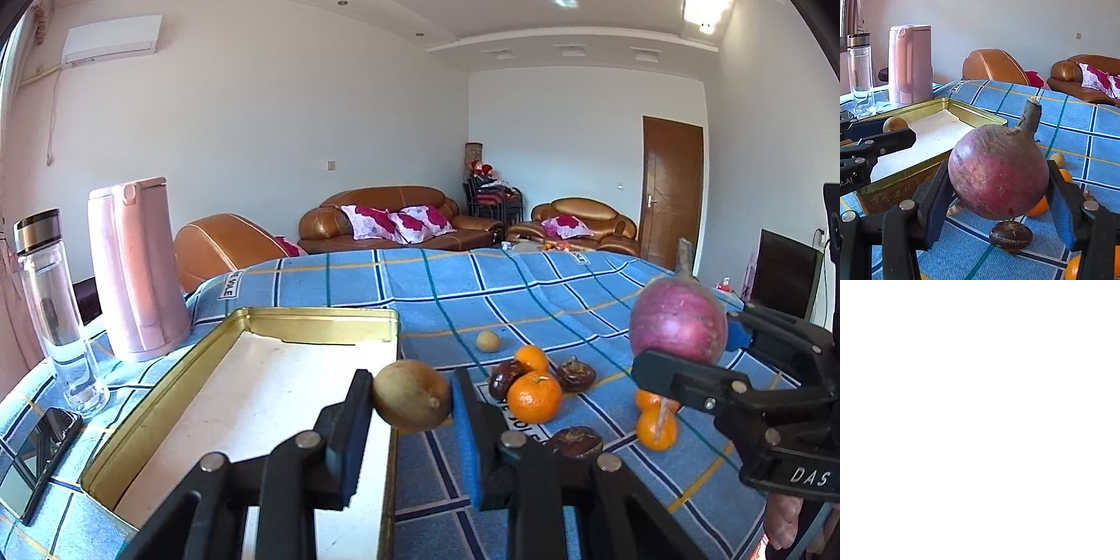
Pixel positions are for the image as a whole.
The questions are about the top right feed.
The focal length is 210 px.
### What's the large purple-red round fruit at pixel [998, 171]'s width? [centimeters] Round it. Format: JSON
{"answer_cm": 4}

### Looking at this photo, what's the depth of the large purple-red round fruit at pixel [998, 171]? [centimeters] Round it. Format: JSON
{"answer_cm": 8}

